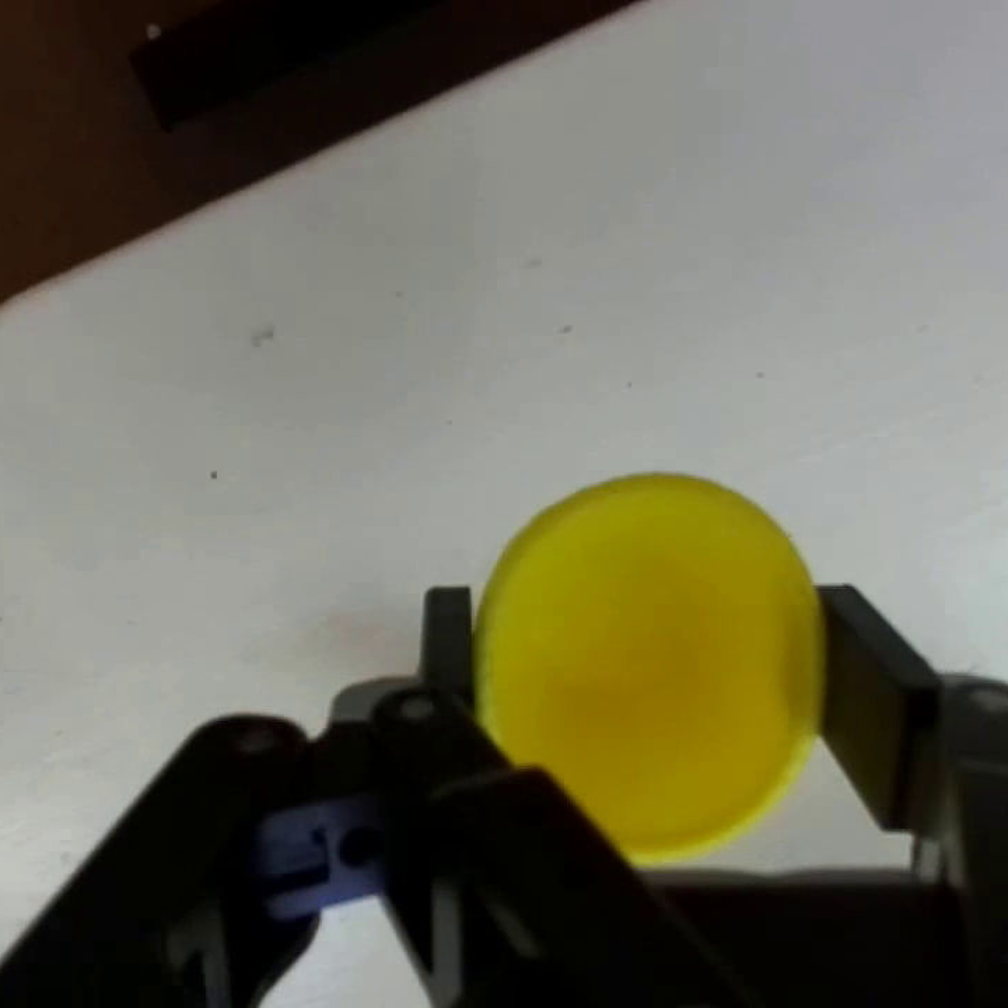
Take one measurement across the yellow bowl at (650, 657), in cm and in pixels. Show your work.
Real size ≈ 5.7 cm
Edges: (517, 536), (799, 772)
Size in pixels = √((799 − 517)² + (772 − 536)²) = 368 px
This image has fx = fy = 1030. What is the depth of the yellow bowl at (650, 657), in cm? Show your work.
Depth = focal length × real size ÷ size in pixels = 1030 × 5.7 ÷ 368 = 16.0 cm
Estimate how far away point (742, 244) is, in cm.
23.3
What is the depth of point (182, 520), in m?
0.257
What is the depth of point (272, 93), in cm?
105.8
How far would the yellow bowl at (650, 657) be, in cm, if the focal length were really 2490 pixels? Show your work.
Depth = focal length × real size ÷ size in pixels = 2490 × 5.7 ÷ 368 = 38.6 cm
